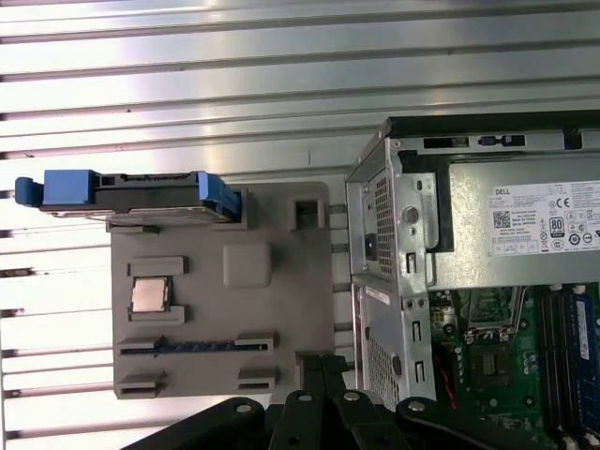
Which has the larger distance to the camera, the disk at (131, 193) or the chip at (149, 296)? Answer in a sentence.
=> Comparing how far the disk at (131, 193) and the chip at (149, 296) are from the camera, the farther is the chip.
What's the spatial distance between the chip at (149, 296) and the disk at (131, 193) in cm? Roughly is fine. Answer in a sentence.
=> The Euclidean distance from the chip at (149, 296) to the disk at (131, 193) measures 16 cm.
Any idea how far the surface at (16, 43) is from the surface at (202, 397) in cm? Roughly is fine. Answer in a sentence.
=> The distance of the surface at (16, 43) from the surface at (202, 397) is about 41 cm.
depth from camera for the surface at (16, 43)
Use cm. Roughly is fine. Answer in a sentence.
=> From the viewpoint of this photo, the surface at (16, 43) is 38 cm away.
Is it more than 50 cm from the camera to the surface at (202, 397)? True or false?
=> False.
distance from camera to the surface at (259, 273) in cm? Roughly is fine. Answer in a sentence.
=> The camera is separated from the surface at (259, 273) by 36 cm.
